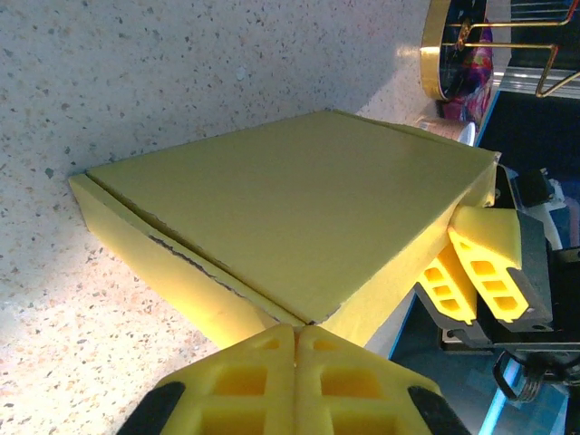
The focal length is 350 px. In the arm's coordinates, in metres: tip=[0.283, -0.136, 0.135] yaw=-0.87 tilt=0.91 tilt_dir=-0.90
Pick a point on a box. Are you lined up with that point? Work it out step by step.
Box: at (309, 219)
Where the gripper would land if lowered straight down: (217, 297)
Error right in the image ≈ 0.044 m
Error up in the image ≈ 0.010 m
Image right, in the arm's axes = (cos(yaw), sin(yaw)) = (cos(-0.87), sin(-0.87)) = (0.645, -0.764)
Image up, in the arm's axes = (-sin(yaw), cos(yaw)) = (0.764, 0.645)
Move = error right · image right + error up · image up = 0.044 · (0.645, -0.764) + 0.010 · (0.764, 0.645) = (0.036, -0.027) m
Target = tip + move = (0.283, -0.136) + (0.036, -0.027) = (0.319, -0.163) m
Distance to move = √(0.036² + (-0.027)²) = 0.045 m
Lined up (within 0.02 m)? 0.045 ≥ 0.02, so no
